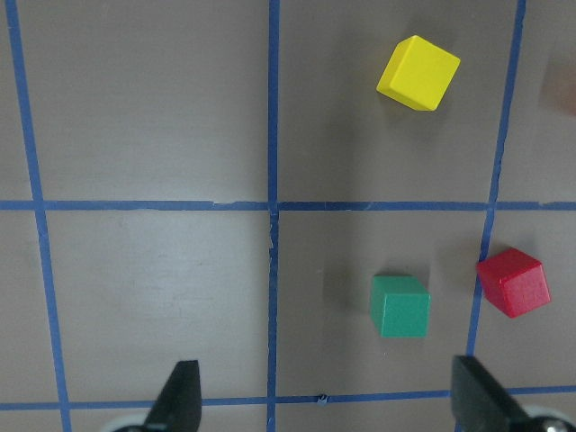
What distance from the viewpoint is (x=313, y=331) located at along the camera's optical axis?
0.482 metres

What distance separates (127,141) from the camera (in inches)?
16.30

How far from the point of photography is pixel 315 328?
48.1 cm

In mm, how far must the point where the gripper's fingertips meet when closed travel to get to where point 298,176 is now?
293

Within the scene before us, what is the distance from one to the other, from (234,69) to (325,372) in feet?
1.158

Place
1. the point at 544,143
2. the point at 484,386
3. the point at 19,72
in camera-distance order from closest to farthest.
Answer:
the point at 484,386 → the point at 19,72 → the point at 544,143

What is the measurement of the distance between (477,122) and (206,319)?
361 mm

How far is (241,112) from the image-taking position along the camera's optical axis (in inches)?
16.35

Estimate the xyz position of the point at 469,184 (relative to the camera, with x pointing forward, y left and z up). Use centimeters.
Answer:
(45.2, -19.4, 3.6)

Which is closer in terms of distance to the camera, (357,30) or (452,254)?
(357,30)

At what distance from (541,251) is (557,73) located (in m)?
0.195

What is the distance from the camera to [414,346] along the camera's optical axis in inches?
19.56

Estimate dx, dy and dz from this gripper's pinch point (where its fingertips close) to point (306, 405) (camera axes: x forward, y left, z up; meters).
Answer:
(0.345, -0.007, -0.170)

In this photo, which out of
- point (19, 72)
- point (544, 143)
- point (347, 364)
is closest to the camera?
point (19, 72)

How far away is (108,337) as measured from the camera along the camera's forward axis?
464mm

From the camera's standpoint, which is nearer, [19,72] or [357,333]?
[19,72]

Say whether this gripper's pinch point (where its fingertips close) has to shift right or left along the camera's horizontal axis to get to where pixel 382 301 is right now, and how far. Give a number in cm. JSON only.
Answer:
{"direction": "right", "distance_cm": 8.3}

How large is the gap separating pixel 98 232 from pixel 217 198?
0.129 m

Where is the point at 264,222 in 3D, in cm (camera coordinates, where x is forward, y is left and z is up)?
(44.5, 2.8, -0.5)

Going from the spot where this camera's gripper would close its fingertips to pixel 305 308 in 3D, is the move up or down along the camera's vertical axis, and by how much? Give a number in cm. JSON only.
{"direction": "down", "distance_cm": 4.5}

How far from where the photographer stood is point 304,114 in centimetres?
42.0

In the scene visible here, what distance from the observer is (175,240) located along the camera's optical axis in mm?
443

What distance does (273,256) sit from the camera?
456 millimetres

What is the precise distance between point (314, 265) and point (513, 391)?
31.0cm

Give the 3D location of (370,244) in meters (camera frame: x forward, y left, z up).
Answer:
(0.461, -0.088, -0.029)

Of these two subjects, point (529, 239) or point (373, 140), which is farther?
point (529, 239)

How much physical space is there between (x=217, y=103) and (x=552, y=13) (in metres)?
0.345
